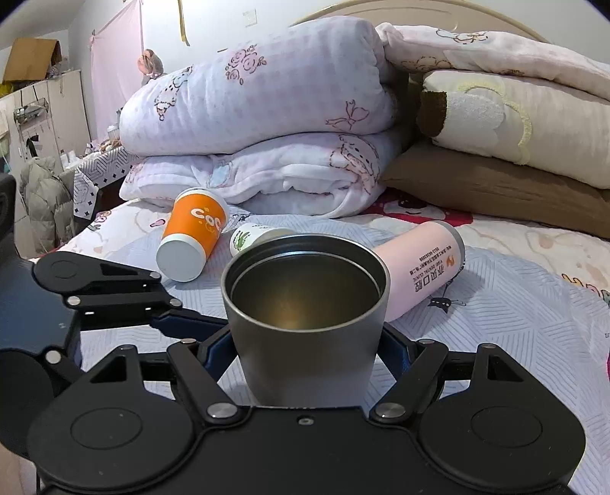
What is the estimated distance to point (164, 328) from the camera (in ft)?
0.482

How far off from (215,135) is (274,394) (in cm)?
48.3

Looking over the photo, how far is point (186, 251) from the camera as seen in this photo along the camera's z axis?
0.302m

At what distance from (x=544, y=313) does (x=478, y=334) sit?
0.089 metres

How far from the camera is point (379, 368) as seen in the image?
0.606 feet

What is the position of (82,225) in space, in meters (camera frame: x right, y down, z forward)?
(-1.000, -0.178, 0.986)

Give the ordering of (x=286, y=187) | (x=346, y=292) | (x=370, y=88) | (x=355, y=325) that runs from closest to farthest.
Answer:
(x=355, y=325), (x=346, y=292), (x=370, y=88), (x=286, y=187)

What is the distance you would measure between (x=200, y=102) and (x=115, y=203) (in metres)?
0.951

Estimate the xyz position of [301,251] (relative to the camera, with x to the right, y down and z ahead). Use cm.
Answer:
(-0.2, -0.7, 14.0)

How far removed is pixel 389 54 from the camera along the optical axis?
1.254 feet

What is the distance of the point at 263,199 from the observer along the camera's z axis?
18.80 inches

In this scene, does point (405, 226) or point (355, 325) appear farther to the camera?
point (405, 226)

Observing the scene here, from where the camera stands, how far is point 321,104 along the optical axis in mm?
374

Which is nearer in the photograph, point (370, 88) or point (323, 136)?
point (370, 88)

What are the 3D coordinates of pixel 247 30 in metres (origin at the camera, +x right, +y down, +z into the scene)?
(-0.245, -1.002, 0.886)

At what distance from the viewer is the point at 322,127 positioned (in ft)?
1.373

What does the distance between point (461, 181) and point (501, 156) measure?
0.296 feet

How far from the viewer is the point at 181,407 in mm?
54

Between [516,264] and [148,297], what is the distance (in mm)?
363

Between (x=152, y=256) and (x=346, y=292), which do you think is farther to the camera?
(x=152, y=256)

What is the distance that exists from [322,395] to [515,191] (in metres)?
0.455

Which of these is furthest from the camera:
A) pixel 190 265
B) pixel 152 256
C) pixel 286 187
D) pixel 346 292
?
pixel 286 187

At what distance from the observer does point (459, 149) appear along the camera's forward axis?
40.0 cm
